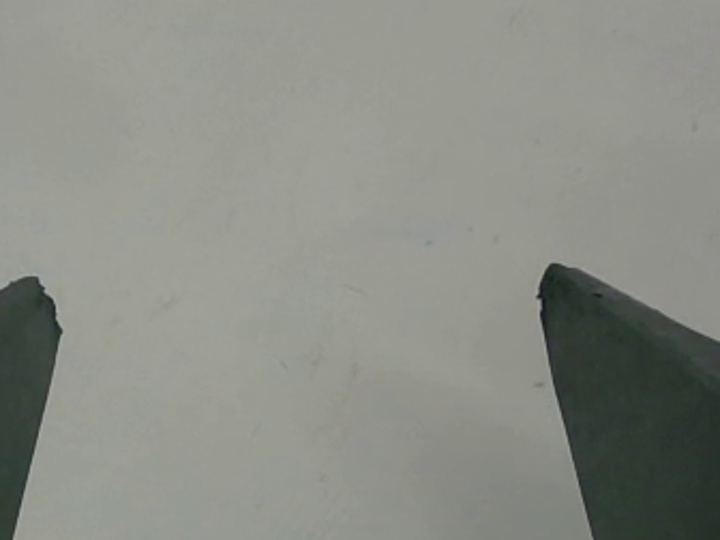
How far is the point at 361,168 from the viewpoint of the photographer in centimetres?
39.0

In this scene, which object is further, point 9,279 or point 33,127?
point 33,127

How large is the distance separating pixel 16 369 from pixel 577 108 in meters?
0.309

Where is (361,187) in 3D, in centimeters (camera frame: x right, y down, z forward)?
(0.0, -3.8, 38.3)

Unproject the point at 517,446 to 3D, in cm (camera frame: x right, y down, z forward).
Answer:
(5.5, 6.1, 30.3)

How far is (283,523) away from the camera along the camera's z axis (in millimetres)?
305

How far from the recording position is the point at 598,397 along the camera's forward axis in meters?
0.126

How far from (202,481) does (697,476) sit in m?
0.250

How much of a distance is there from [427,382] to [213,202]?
5.57 inches

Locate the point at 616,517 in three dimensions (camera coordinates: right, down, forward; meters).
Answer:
(0.035, 0.034, 0.122)

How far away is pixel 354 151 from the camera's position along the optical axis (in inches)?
15.60

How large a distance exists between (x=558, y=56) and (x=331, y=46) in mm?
119

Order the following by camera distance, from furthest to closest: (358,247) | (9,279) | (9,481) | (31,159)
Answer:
(31,159) → (9,279) → (358,247) → (9,481)

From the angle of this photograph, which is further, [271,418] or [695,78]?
[695,78]

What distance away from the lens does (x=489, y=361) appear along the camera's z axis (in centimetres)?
32.3

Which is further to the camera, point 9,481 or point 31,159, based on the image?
point 31,159

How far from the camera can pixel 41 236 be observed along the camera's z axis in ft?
1.338

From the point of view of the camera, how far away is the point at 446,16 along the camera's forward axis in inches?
17.14

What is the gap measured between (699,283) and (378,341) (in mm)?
123

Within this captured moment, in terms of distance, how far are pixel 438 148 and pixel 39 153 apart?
219 millimetres

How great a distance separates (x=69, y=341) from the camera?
0.369m

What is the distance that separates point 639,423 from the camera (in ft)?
0.367

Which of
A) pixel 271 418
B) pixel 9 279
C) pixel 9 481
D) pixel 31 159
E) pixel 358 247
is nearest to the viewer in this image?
pixel 9 481
